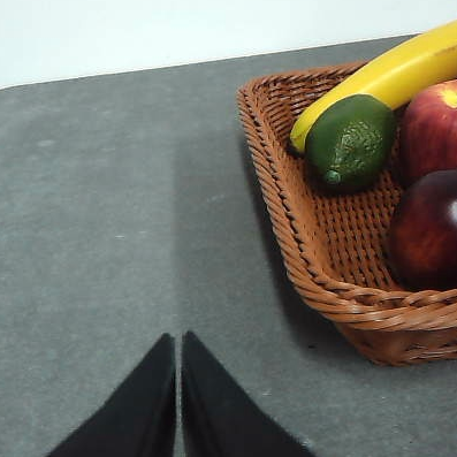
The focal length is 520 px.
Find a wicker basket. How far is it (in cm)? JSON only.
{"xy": [329, 236], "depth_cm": 32.8}
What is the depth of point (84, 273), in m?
0.346
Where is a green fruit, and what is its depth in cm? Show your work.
Pixel: (350, 141)
Endpoints: (314, 122), (383, 164)
Span in the image = √((383 - 314)² + (164 - 122)²) = 81 px
Physical span ≈ 5.3 cm
Depth = focal length · physical span / span in the image = 520 · 5.3 / 81 = 34.0 cm
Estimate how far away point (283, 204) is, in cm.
27.3
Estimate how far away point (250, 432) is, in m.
0.080
